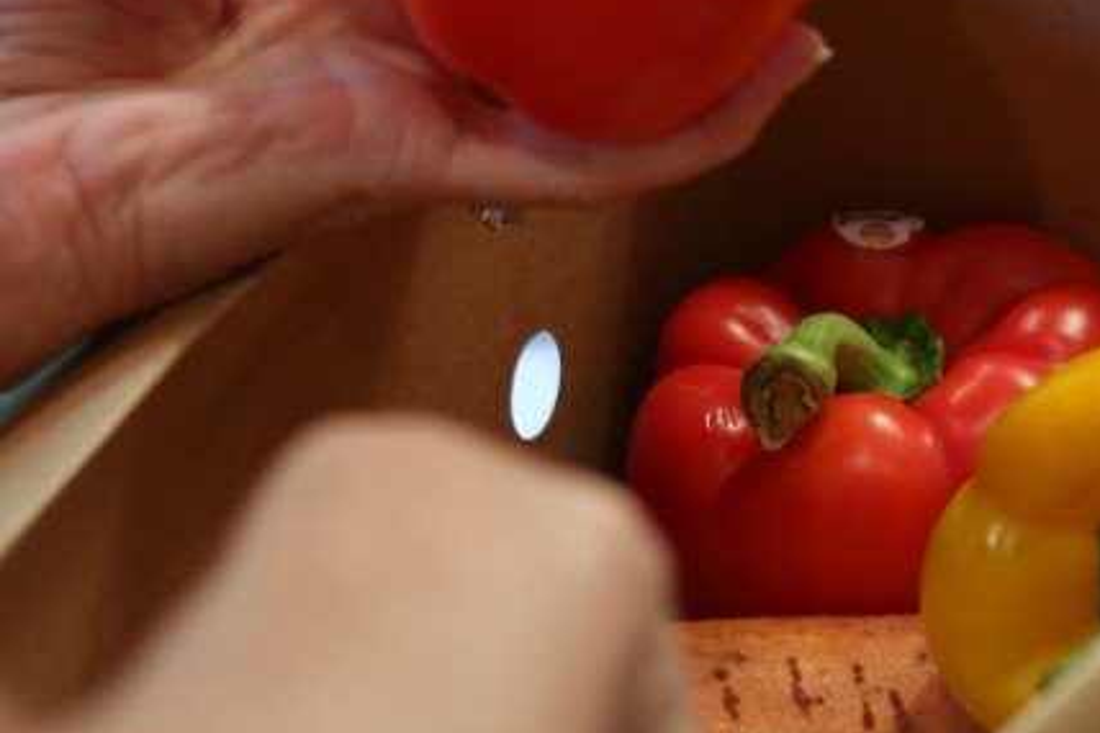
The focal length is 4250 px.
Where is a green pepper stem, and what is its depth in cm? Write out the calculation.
Position in the image: (836, 369)
Edge pixels: (744, 399), (939, 338)
Apparent span = sqrt((939 - 744)**2 + (399 - 338)**2) = 204 px
Actual span ~ 3.9 cm
Distance = focal length * actual span / apparent span = 4250 * 3.9 / 204 = 81.2 cm
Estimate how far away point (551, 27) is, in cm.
73.1
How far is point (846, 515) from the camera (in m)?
0.80
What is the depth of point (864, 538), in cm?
79.7
